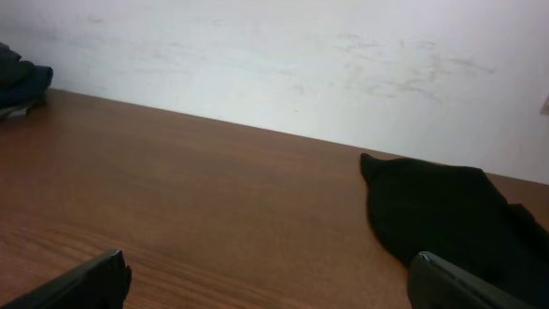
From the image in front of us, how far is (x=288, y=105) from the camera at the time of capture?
62.1 cm

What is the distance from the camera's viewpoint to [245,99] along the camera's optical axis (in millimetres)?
636

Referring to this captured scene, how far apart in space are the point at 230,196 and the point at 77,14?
0.549 m

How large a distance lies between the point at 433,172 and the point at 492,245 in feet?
0.531

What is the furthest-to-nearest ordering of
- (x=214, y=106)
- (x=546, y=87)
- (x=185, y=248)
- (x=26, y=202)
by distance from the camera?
(x=214, y=106) → (x=546, y=87) → (x=26, y=202) → (x=185, y=248)

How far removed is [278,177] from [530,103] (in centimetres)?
44.0

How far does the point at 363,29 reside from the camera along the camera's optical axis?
0.522 metres

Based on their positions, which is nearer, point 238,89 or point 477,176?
point 477,176

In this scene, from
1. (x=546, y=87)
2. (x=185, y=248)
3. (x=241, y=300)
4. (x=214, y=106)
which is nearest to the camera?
(x=241, y=300)

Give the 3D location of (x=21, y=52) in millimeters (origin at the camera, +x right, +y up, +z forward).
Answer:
(-606, 244, 707)

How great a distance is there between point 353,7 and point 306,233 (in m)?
0.383

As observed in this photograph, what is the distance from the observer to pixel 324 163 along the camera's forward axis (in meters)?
0.539

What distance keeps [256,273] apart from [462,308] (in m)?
0.262

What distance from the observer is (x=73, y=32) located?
65.5 cm

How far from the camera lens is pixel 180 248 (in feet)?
1.079

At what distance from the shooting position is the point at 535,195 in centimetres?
52.2

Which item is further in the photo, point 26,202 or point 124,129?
point 124,129

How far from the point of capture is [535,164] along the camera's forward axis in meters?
0.553

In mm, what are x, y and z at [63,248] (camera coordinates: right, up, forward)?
(-220, -99, 309)

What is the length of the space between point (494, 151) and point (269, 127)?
0.429m

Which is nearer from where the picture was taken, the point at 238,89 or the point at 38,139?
the point at 38,139

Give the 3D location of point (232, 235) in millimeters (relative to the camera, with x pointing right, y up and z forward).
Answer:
(-50, -95, 355)

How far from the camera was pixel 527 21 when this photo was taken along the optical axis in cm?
46.2
